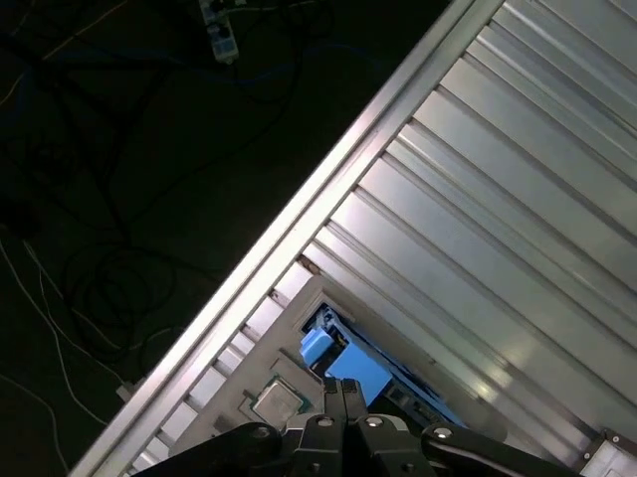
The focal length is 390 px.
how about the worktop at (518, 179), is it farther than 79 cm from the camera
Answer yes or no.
no
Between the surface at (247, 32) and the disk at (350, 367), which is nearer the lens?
The disk at (350, 367).
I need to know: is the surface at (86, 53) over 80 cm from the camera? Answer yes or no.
yes
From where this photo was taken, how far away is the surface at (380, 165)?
It's about 35.3 cm away.
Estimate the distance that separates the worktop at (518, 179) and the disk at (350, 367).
That's roughly 26.0 cm.
